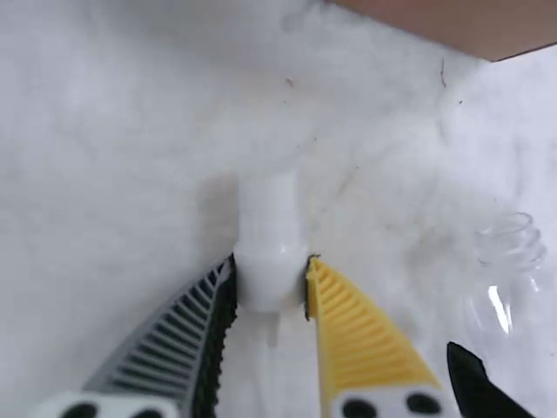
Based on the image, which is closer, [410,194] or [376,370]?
[376,370]

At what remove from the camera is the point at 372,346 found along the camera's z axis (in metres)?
0.091

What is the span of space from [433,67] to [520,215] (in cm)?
8.4

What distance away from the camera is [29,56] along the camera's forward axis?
136mm

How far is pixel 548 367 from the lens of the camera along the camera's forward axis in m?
0.200

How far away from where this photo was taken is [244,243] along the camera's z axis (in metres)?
0.128

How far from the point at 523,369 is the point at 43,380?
0.702ft

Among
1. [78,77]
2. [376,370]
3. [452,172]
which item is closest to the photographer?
[376,370]

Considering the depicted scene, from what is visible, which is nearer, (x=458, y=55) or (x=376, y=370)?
(x=376, y=370)

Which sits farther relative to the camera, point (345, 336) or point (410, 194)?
point (410, 194)

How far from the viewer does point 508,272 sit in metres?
0.195

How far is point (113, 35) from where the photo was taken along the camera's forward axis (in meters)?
0.145

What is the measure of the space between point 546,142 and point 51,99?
0.224 meters

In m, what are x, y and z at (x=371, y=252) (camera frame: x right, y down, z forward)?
(0.042, 0.019, 0.175)

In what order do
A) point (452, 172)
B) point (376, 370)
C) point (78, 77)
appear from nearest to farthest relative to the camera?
point (376, 370), point (78, 77), point (452, 172)

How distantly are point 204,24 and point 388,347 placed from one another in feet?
0.440

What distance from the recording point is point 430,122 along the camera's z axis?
18.5cm

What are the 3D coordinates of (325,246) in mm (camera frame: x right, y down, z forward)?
(20, 16, 169)

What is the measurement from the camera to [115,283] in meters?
0.143

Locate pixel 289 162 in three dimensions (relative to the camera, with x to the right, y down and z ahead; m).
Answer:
(0.005, -0.020, 0.165)

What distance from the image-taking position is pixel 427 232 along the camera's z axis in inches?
7.23

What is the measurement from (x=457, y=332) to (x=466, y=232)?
1.88 inches

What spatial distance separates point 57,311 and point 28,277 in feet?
0.049
